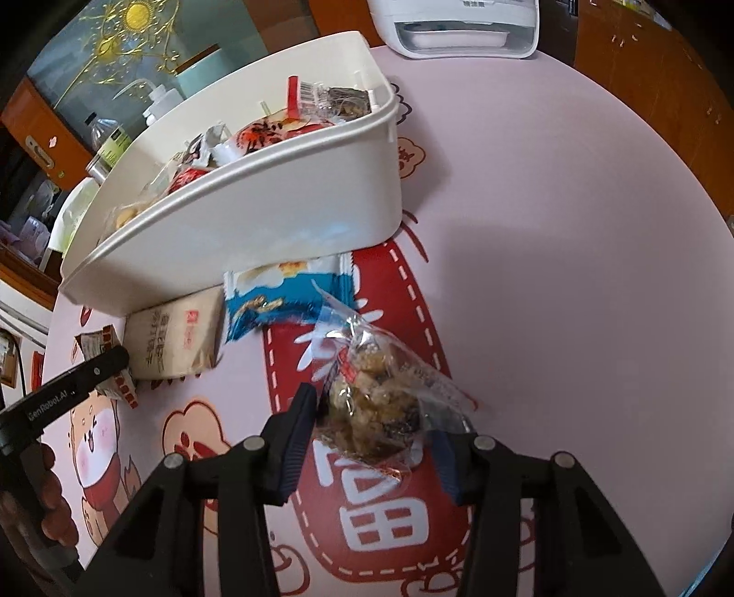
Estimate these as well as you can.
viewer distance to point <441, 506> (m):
0.108
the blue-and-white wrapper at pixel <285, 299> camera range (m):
0.138
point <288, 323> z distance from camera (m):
0.161
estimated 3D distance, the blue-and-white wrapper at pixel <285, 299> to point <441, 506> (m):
0.129
